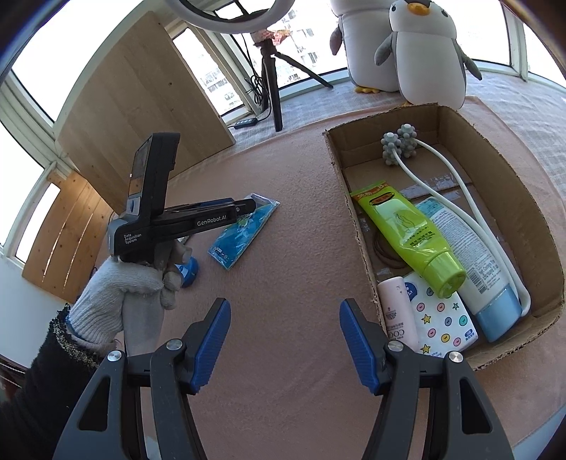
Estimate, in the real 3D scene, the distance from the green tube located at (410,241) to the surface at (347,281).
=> 7.7 cm.
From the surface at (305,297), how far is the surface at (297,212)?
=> 10.9 cm.
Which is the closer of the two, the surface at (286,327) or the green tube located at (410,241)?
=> The green tube located at (410,241).
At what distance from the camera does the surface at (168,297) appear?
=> 19.4 cm.
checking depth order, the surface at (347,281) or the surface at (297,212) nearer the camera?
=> The surface at (347,281).
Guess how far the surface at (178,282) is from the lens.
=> 19.6 cm.
